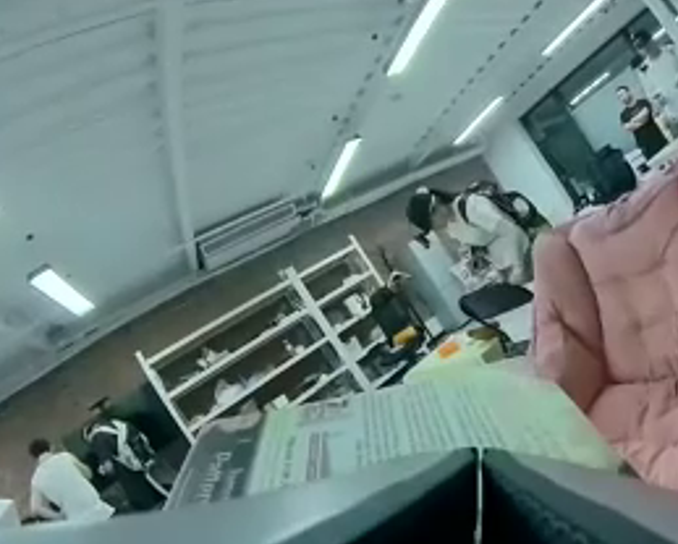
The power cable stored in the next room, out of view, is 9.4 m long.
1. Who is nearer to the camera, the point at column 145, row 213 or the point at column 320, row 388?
point at column 145, row 213
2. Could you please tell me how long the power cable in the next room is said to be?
The power cable is said to be 9.4 m long.
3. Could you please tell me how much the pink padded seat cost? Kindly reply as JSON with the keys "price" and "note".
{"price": null, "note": "The price can't be told from the photo."}
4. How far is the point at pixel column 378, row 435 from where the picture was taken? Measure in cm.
27
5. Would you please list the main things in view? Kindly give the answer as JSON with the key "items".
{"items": ["people", "shelving unit", "pink padded seat", "ceiling lights", "printed item with text", "backpack", "gripper"]}
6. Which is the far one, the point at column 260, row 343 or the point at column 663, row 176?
point at column 260, row 343
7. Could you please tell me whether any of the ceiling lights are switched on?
Yes, they are on.
